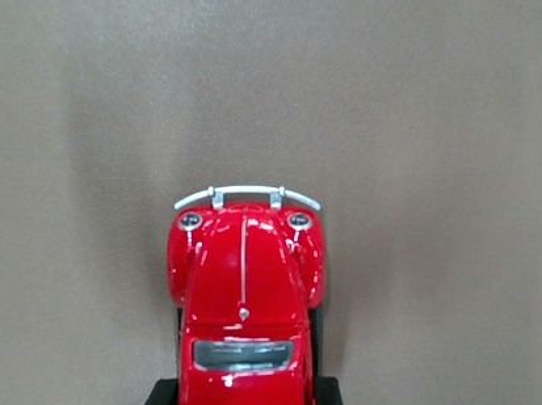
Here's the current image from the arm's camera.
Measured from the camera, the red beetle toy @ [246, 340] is 14.0 cm away.
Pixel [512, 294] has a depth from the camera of 16.5 cm.
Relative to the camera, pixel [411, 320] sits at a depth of 16.6 cm.
